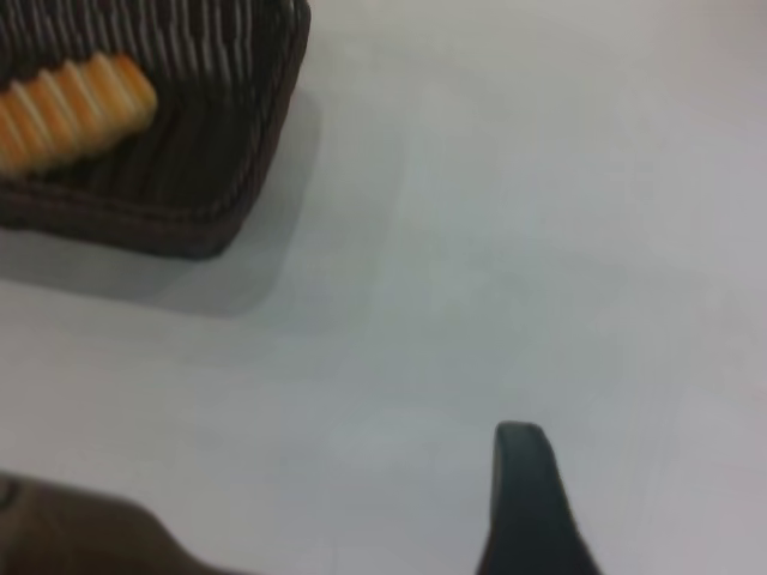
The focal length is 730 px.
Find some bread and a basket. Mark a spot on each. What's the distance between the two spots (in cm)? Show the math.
Bread: pixel (72, 108), depth ≈ 47.5 cm
Basket: pixel (180, 180), depth ≈ 50.3 cm
Gap in the image plane ≈ 7.4 cm
Depth gap = 50.3 − 47.5 = 2.8 cm
Total distance = √(gap in the image plane² + depth gap²) = √(7.4² + 2.8²) = 7.9 cm
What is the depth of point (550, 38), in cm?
59.9
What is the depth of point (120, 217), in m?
0.384
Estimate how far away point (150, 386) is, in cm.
44.3
